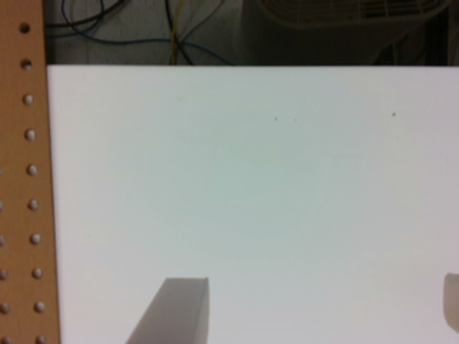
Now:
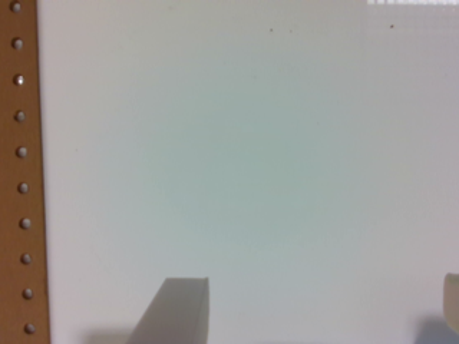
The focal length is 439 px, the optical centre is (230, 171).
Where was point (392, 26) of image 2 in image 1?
[394, 114]
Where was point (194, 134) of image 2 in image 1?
[202, 219]
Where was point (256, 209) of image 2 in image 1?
[263, 292]
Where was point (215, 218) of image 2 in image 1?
[224, 301]
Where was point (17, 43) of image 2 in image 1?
[31, 134]
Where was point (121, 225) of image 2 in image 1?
[132, 309]
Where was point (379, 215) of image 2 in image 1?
[383, 297]
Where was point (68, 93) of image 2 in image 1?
[80, 182]
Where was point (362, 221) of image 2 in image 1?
[366, 303]
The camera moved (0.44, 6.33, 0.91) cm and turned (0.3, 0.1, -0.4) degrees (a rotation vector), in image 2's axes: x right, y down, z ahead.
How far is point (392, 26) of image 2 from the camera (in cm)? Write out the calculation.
In image 1: (394, 114)
Lens distortion: small
Without the rotation = (394, 114) rotated by (-0.3, -0.1, 0.4) degrees = (393, 118)
Parallax in y = 118 - 26 = 92 px
Pixels from centre = 118 - 171 = -53 px
Depth = (focal length * move down - pixels from centre * move ahead) / parallax = (439 * 6.33 - (-53) * 0.91) / 92 = (2778.87 - (-48.23)) / 92 = 2827.1 / 92 = 30.7 cm
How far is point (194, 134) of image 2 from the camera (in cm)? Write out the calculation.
In image 1: (202, 219)
Lens distortion: small
Without the rotation = (202, 219) rotated by (-0.3, -0.1, 0.4) degrees = (201, 221)
Parallax in y = 221 - 134 = 87 px
Pixels from centre = 221 - 171 = 50 px
Depth = (focal length * move down - pixels from centre * move ahead) / parallax = (439 * 6.33 - 50 * 0.91) / 87 = (2778.87 - 45.5) / 87 = 2733.37 / 87 = 31.4 cm
